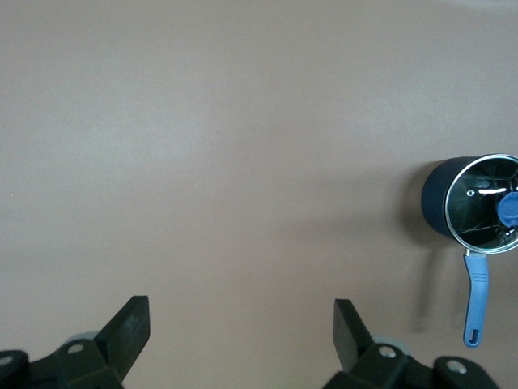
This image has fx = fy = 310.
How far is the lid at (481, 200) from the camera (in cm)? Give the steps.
Real span ≈ 16.7 cm
Edge pixels: (481, 157), (481, 251)
Apparent span = 251 − 157 = 94 px
Distance = focal length × real span ÷ apparent span = 310 × 16.7 ÷ 94 = 55.1 cm
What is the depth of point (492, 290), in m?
0.64
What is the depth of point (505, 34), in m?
0.58
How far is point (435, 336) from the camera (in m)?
0.65
